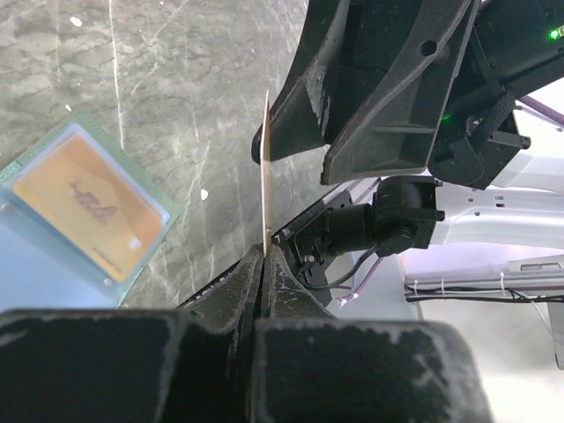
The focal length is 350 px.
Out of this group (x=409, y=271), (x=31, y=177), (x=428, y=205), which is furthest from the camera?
(x=409, y=271)

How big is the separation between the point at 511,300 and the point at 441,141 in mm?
523

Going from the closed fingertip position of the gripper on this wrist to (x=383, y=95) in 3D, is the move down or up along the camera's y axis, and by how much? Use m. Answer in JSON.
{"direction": "up", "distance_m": 0.072}

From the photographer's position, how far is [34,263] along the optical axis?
0.19 metres

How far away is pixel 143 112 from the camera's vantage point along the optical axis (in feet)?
0.91

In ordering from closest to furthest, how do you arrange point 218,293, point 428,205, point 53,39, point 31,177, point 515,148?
point 218,293 < point 31,177 < point 53,39 < point 515,148 < point 428,205

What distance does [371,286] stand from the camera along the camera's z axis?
0.60 metres

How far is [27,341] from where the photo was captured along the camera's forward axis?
3.2cm

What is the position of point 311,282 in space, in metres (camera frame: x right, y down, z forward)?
(0.037, 0.084, 0.425)

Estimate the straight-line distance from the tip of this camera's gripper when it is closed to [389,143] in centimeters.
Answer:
8.1

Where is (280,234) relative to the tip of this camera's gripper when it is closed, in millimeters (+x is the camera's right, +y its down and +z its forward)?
(-2, 6, 255)

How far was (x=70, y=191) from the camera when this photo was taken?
213 mm

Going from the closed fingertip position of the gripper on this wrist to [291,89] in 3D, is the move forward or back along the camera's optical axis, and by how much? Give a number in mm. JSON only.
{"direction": "forward", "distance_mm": 20}

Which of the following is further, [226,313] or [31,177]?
[31,177]

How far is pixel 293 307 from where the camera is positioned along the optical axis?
83 mm

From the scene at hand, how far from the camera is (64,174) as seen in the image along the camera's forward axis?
212 mm

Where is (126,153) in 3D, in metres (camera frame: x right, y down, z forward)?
(-0.115, -0.045, 0.256)

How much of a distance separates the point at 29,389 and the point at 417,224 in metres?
0.40

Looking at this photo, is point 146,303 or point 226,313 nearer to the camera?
point 226,313

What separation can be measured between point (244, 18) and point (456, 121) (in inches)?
11.64

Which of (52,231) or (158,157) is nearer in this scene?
(52,231)

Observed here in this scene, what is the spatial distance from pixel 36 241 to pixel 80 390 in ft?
0.67

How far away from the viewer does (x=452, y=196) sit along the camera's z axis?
1.274 feet

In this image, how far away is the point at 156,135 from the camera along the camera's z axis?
0.28 meters

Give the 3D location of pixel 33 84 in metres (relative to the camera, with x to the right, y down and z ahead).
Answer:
(-0.156, -0.082, 0.215)

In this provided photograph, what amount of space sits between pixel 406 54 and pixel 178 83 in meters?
0.23

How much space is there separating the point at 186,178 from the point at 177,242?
0.06 meters
